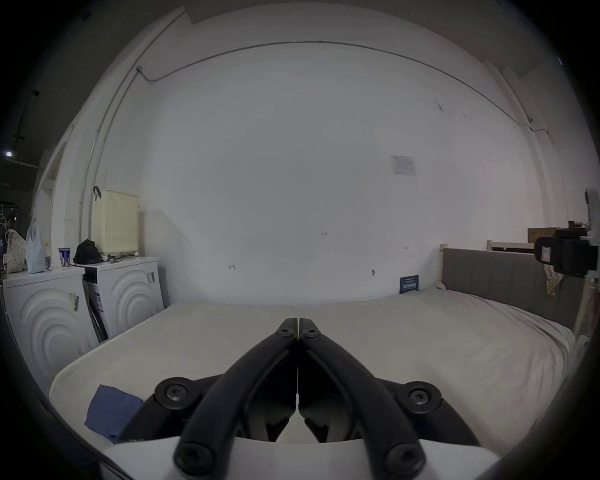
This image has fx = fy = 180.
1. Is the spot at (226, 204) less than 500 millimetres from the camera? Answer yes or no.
no
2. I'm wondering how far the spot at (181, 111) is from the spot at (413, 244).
approximately 2357 millimetres
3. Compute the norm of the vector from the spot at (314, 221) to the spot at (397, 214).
approximately 618 millimetres
